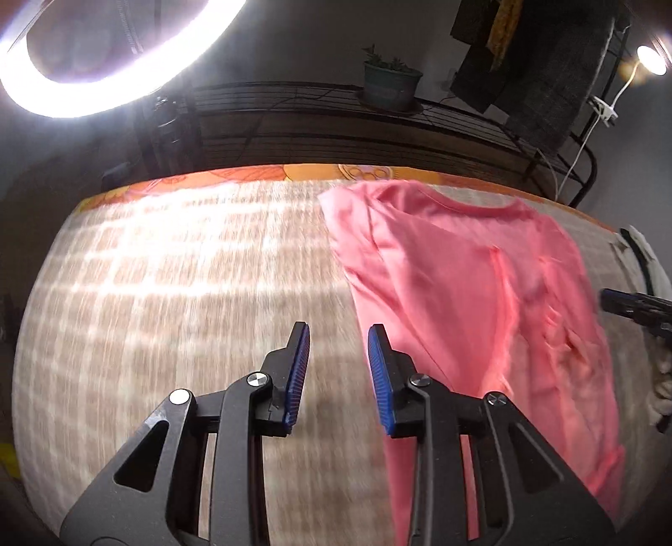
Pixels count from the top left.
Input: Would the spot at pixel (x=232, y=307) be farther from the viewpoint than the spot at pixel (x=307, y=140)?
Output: no
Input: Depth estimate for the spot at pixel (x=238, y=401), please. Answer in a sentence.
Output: The picture puts the spot at pixel (x=238, y=401) at a depth of 6.6 centimetres.
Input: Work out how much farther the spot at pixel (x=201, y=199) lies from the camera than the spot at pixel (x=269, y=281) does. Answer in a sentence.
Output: The additional distance from the camera to the spot at pixel (x=201, y=199), beyond the spot at pixel (x=269, y=281), is 4.0 centimetres.
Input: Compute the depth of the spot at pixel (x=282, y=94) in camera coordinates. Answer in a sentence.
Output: The estimated depth of the spot at pixel (x=282, y=94) from the camera is 56.4 centimetres.
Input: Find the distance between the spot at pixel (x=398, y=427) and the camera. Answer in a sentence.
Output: Measured from the camera, the spot at pixel (x=398, y=427) is 6.2 centimetres away.
